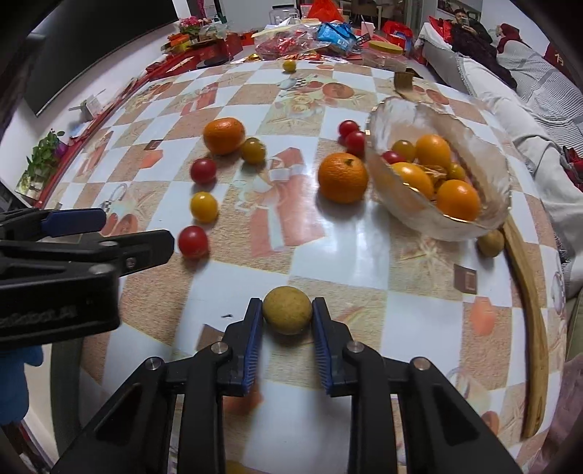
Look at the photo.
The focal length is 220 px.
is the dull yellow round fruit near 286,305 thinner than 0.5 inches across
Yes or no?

No.

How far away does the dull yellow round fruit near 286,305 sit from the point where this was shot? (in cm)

10.8 centimetres.

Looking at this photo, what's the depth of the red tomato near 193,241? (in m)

0.137 metres.

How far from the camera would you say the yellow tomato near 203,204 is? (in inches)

5.9 inches.

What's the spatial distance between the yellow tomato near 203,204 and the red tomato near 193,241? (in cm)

2.9 centimetres.

